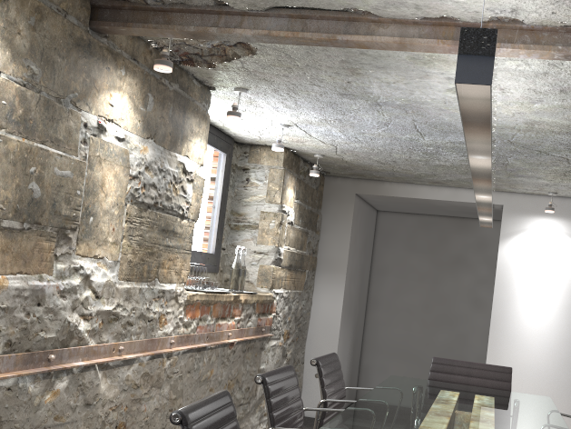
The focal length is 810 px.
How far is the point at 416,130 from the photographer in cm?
471

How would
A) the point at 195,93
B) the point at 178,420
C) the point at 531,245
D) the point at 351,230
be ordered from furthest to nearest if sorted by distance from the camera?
the point at 351,230 > the point at 531,245 > the point at 195,93 > the point at 178,420

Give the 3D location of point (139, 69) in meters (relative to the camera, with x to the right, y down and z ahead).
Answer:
(-0.62, -0.61, 3.52)

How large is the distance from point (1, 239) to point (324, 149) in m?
3.41

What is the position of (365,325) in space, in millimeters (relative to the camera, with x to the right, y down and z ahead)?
(838, 1166, 8362)

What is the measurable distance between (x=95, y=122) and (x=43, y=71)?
0.40 metres

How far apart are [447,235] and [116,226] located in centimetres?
537

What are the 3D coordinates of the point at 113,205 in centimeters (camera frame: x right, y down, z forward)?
(-71, -3, 340)

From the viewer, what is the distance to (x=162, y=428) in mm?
4096

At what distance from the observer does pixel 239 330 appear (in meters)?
5.08

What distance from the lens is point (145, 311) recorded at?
148 inches

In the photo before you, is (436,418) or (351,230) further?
(351,230)

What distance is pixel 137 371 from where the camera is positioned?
374 centimetres

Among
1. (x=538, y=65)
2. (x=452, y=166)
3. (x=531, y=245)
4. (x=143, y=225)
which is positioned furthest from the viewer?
(x=531, y=245)

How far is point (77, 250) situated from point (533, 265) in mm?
4586

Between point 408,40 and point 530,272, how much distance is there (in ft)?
14.3

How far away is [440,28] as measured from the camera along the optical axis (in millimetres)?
2815

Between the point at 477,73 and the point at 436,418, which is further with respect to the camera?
the point at 436,418

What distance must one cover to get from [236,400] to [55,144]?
277cm

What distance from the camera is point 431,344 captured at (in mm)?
8169

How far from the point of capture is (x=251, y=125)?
17.3ft

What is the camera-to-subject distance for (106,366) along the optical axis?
3.48 m

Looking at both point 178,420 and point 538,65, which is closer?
point 178,420
